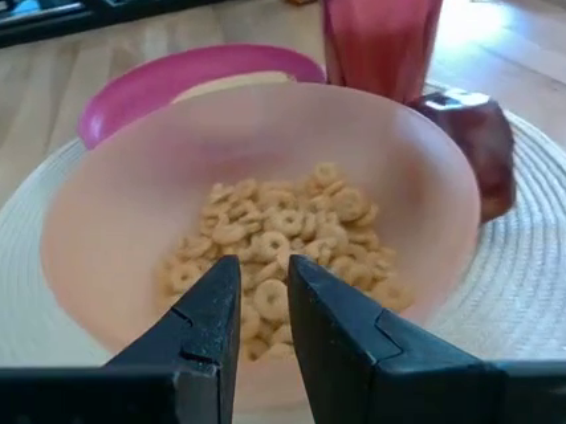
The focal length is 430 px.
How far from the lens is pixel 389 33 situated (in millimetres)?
263

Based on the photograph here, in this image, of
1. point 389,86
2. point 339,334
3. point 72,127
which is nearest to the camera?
point 339,334

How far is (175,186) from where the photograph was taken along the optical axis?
237mm

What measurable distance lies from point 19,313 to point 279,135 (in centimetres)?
16.9

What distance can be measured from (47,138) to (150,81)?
10.5cm

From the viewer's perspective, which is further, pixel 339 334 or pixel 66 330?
pixel 66 330

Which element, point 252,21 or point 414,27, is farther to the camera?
point 252,21

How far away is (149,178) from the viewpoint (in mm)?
225

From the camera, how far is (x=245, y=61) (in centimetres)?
39.6

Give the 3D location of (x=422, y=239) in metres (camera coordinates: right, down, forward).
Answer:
(0.057, 0.011, 0.189)

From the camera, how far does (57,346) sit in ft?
0.652

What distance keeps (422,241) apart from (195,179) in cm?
12.4

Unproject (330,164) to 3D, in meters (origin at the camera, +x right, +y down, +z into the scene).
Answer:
(0.025, -0.026, 0.240)

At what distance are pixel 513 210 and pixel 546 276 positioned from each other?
0.150 ft

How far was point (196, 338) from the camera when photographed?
0.214ft

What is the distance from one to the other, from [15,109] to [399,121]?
0.392 m

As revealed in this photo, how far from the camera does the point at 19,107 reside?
0.416m

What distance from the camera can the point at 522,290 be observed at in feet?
0.683

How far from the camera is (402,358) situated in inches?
2.50

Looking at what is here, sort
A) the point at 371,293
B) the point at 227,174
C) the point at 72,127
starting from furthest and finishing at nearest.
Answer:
the point at 72,127, the point at 227,174, the point at 371,293

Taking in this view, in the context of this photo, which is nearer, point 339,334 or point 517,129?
point 339,334

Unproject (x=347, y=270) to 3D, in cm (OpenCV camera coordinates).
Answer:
(2.7, 2.5, 19.0)

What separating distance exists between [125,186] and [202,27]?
40.4 cm
